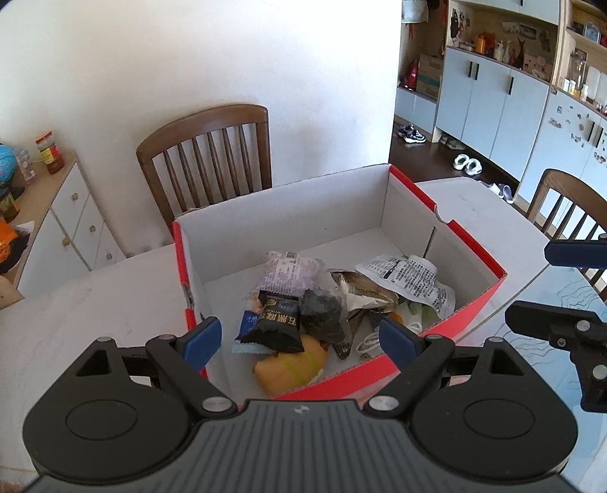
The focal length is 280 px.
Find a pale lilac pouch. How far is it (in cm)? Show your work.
Location: (290, 271)
Opposite edges: (265, 270), (318, 279)
Apparent size = sqrt((318 - 265)**2 + (279 - 270)**2) = 54 px
Real size ~ 5.9 cm
Distance = focal length * real size / apparent size = 280 * 5.9 / 54 = 30.6 cm
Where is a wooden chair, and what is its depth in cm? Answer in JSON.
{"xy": [203, 124], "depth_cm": 81.9}
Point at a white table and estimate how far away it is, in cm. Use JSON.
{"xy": [95, 303], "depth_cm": 33.8}
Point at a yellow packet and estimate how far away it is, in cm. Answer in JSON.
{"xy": [292, 370], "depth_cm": 23.5}
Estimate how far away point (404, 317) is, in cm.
26.5
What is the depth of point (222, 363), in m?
0.28
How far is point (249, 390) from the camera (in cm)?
26.4
